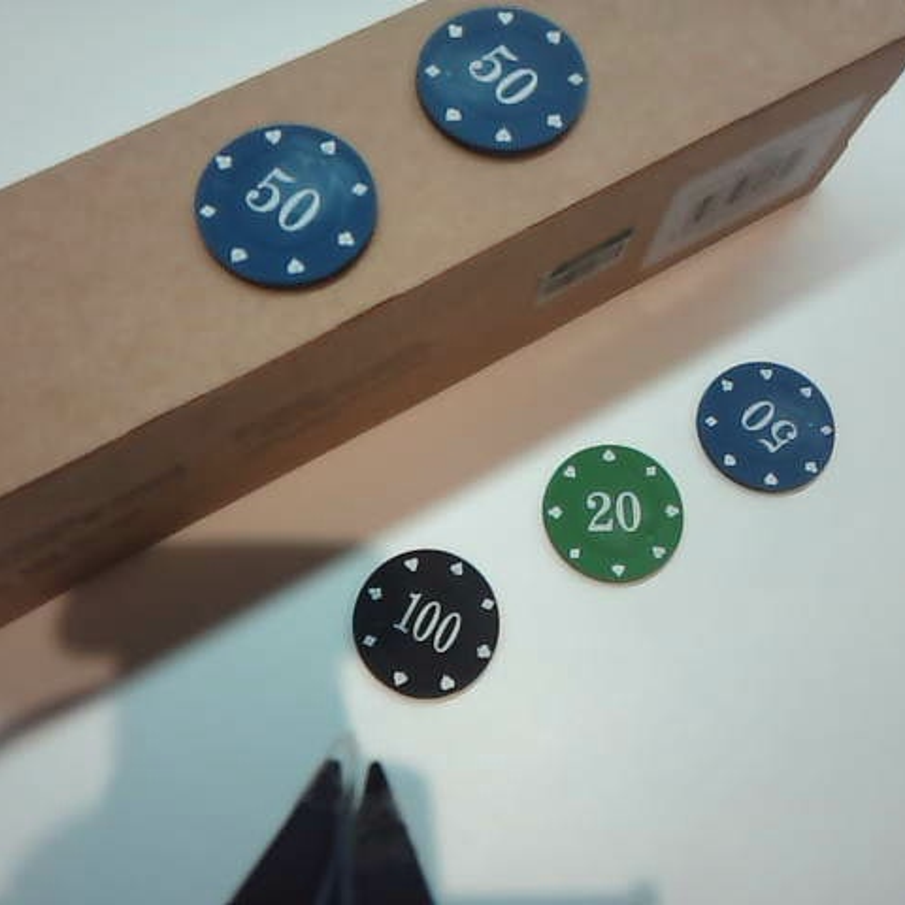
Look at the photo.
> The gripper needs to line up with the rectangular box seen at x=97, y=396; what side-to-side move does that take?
left: 2.3 in
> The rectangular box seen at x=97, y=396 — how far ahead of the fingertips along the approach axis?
about 3.6 in
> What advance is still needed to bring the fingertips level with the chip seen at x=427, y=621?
about 4.4 in
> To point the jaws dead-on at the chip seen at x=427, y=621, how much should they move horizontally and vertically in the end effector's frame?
right: 0.3 in, down: 2.7 in
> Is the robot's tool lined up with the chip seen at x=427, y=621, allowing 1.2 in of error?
no
